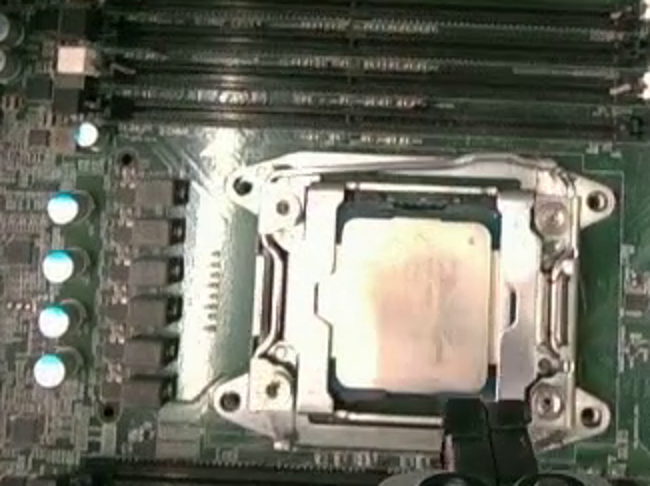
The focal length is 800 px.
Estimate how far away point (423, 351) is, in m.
0.199
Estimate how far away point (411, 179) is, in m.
0.208
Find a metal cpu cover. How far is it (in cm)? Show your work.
Pixel: (415, 283)
Edges: (255, 297), (577, 306)
Apparent size = sqrt((577 - 255)^2 + (306 - 297)^2) = 322 px
True size ≈ 8.2 cm
Depth = focal length * true size / apparent size = 800 * 8.2 / 322 = 20.4 cm
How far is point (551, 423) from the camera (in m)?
0.200
